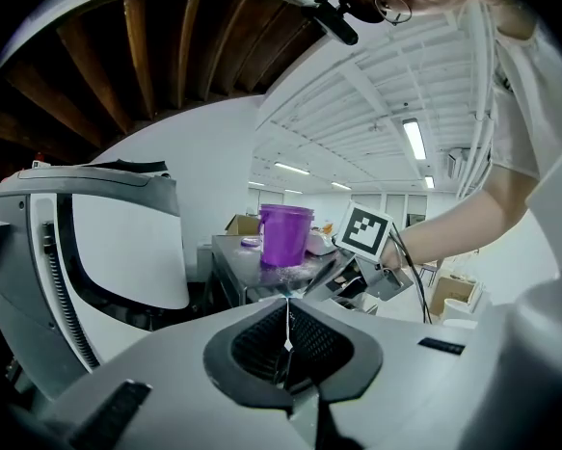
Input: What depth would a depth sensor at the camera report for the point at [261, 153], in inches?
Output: 143.3 in
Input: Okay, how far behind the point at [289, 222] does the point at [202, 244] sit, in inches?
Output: 29.7 in
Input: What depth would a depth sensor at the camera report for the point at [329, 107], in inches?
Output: 67.0 in
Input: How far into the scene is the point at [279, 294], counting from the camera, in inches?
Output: 11.7 in
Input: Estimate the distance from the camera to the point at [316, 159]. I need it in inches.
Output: 140.8 in
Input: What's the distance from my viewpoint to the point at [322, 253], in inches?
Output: 21.7 in
